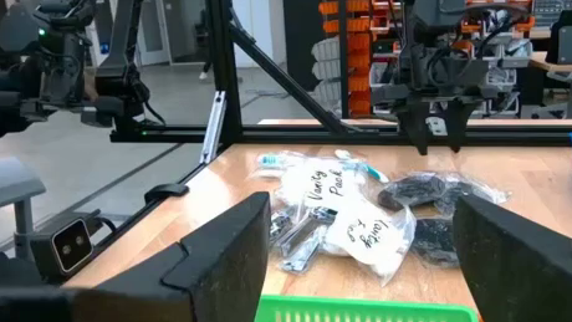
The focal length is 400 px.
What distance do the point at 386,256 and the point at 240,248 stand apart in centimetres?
32.6

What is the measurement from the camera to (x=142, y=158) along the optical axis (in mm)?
3187

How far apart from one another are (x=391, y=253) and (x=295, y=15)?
11.450ft

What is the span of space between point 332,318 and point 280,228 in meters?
0.21

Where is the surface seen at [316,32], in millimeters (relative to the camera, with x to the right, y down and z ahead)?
(280, -1156, 3533)

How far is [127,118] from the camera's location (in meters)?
0.85

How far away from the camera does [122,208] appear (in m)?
2.43

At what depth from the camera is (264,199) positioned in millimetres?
100

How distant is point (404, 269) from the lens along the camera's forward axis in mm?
389

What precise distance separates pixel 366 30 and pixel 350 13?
13.9 cm

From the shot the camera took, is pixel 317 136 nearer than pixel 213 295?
No

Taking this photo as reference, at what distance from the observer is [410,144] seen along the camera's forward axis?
715 millimetres

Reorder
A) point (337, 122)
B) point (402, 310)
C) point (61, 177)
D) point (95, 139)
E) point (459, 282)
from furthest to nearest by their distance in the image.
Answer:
point (95, 139) > point (61, 177) > point (337, 122) > point (459, 282) > point (402, 310)

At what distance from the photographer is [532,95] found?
129.26 inches

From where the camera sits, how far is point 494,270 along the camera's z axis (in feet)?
0.27

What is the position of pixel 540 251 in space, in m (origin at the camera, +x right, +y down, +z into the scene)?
(0.045, 0.016, 0.067)

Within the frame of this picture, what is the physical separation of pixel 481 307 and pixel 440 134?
2.149 ft

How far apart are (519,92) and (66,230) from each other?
227.6 centimetres

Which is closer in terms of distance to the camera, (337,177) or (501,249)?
(501,249)

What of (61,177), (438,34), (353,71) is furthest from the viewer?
(61,177)

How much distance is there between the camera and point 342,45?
7.581 ft

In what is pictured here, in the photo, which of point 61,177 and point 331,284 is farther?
point 61,177

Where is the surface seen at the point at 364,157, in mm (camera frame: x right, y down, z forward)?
(137, -7, 682)
